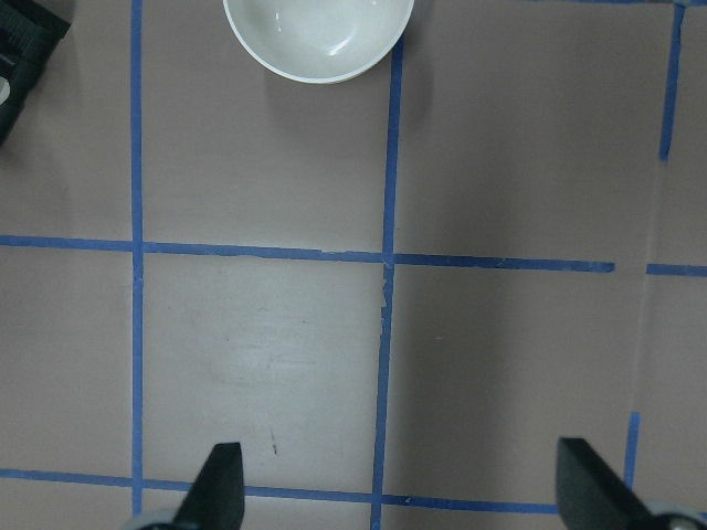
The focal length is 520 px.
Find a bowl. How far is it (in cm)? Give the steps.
Pixel: (319, 32)
Opposite edges: (240, 41), (397, 41)
Apparent size = 397 - 240 = 157 px
Physical size ≈ 12.9 cm
Depth = focal length · physical size / apparent size = 520 · 12.9 / 157 = 42.7 cm
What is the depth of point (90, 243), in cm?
49.3
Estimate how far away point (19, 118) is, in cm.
47.7
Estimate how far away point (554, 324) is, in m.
0.48
